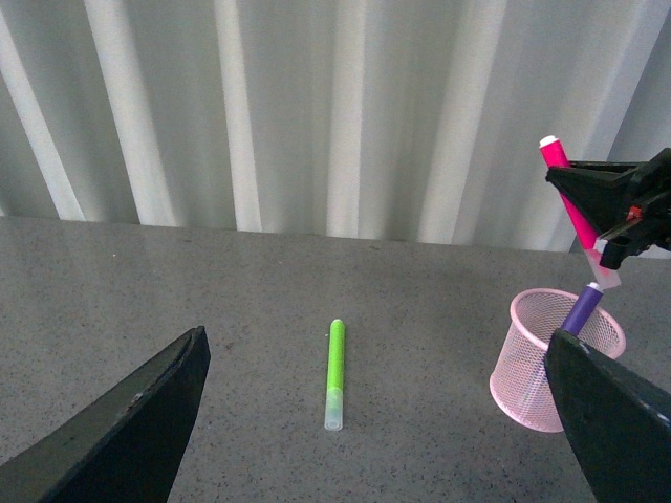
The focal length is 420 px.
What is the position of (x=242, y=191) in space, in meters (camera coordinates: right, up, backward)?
(-0.140, 0.100, -0.633)

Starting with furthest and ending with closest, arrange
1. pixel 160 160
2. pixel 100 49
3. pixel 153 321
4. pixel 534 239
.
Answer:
pixel 534 239
pixel 160 160
pixel 100 49
pixel 153 321

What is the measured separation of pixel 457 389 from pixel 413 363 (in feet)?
0.168

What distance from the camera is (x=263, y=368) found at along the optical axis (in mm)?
427

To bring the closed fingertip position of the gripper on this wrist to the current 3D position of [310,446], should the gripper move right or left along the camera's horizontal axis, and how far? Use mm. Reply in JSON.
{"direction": "left", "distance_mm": 30}

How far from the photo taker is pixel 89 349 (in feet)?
1.444

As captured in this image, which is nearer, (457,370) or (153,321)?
(457,370)

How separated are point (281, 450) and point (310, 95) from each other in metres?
0.454

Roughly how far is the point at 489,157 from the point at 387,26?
22.7cm

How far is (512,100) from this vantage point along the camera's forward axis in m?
0.561

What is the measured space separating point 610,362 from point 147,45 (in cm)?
61.7

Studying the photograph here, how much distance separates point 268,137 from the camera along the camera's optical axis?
589 millimetres

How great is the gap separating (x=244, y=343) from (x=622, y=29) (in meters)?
0.561

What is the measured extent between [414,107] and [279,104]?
0.618 feet

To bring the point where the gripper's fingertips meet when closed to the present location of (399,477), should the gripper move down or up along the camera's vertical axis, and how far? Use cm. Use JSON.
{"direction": "down", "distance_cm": 15.6}

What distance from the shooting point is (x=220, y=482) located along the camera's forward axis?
1.067 ft

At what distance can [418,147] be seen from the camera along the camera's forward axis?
2.027ft

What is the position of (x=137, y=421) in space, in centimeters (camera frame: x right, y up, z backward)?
(-3.3, -2.8, -7.0)

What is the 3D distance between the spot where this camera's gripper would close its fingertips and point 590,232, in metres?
0.275

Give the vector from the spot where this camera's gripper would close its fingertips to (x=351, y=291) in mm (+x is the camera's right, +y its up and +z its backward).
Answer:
(13, -23, -442)

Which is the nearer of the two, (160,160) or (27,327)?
(27,327)

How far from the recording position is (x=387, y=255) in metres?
0.625

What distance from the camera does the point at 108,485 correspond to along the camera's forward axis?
0.209ft

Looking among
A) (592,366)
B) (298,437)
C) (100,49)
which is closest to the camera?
(592,366)

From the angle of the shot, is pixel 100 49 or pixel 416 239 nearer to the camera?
pixel 100 49

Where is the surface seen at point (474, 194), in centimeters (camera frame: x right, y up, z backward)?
(20.7, 9.4, -62.2)

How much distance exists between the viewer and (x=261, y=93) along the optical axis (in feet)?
1.805
